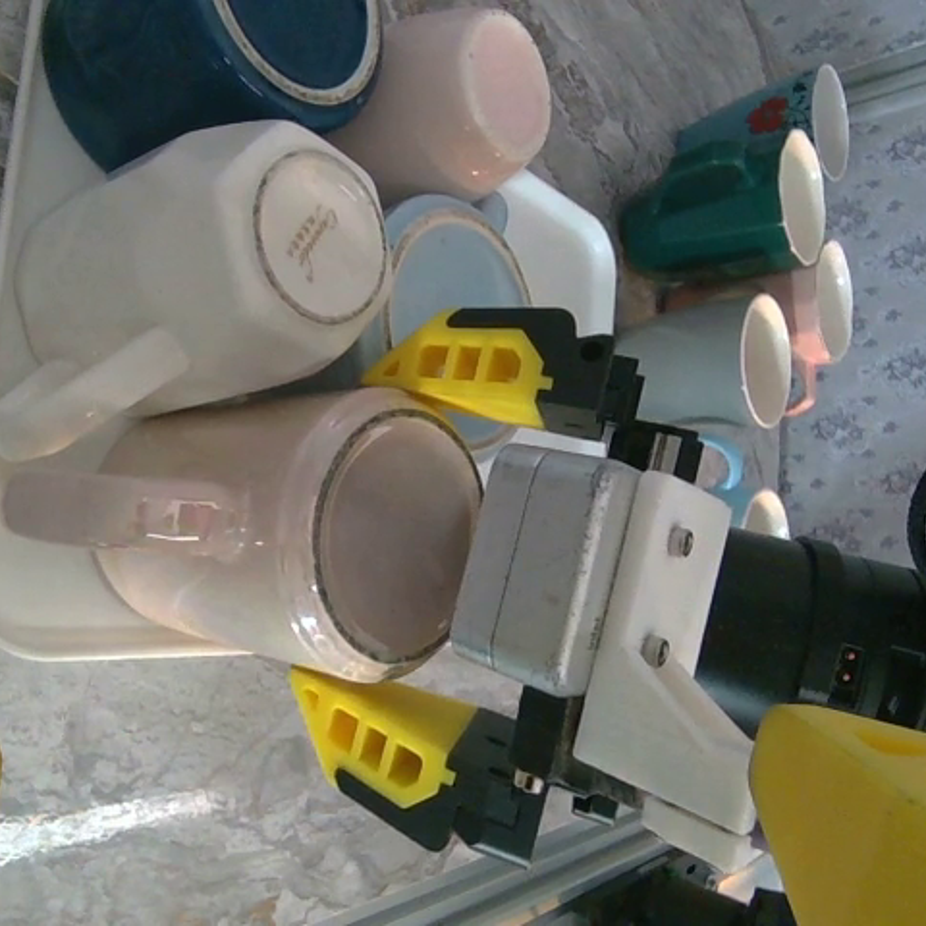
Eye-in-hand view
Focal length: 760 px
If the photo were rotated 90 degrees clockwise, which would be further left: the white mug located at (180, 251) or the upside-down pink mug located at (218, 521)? The upside-down pink mug
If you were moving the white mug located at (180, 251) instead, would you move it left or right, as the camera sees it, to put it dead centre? Right
